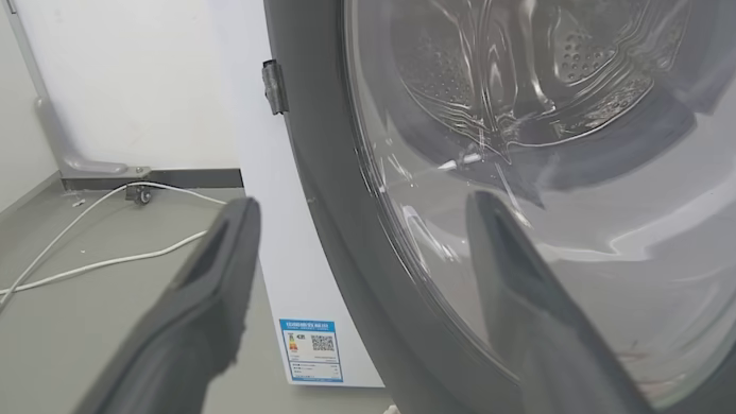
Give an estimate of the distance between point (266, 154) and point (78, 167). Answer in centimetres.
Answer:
93 centimetres
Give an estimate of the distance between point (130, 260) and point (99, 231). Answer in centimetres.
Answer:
15 centimetres
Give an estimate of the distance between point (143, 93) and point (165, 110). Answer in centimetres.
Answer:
6 centimetres
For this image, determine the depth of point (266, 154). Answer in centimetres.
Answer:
52 centimetres
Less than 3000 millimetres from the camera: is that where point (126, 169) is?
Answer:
Yes
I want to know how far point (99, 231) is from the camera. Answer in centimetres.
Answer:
115 centimetres
